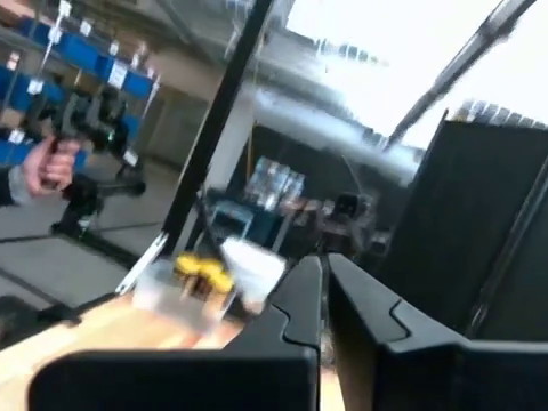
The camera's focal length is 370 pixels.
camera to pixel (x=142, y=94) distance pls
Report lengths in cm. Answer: 385.8 centimetres from the camera.
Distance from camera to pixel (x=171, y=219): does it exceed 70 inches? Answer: Nope.
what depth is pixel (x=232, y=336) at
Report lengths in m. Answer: Approximately 0.755 metres.
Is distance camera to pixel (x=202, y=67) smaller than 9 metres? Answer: Yep.
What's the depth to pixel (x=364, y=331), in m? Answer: Roughly 0.064 metres.
